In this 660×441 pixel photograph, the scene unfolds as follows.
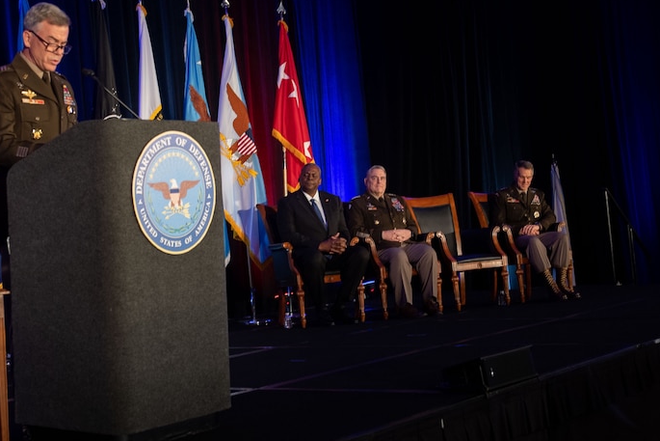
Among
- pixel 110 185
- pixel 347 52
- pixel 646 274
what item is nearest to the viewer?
pixel 110 185

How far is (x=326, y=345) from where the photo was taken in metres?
4.57

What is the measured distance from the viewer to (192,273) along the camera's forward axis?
7.36 ft

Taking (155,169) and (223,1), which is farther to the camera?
(223,1)

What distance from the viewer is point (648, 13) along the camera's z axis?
35.9 feet

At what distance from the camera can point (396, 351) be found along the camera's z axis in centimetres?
400

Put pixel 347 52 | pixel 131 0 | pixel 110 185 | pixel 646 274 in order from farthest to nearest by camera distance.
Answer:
pixel 646 274 > pixel 347 52 > pixel 131 0 > pixel 110 185

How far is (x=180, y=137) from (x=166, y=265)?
0.30 m

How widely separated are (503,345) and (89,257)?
2261 mm

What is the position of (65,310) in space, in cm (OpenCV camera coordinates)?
(-60, 20, 215)

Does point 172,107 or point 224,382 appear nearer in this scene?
point 224,382

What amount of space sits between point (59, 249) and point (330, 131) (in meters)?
5.95

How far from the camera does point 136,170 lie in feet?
6.83

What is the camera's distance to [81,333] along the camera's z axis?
6.93 ft

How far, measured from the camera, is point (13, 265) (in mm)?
2277

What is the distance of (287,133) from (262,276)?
3.61 feet

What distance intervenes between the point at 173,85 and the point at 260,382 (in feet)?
12.5

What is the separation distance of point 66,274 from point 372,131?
649 centimetres

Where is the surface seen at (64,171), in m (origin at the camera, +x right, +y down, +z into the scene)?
(-0.60, -0.11, 2.14)

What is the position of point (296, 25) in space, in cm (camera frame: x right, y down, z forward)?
(-27, -158, 781)

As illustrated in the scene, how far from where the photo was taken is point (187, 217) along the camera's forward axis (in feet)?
7.31

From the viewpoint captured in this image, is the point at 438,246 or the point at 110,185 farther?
the point at 438,246

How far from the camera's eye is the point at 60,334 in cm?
217
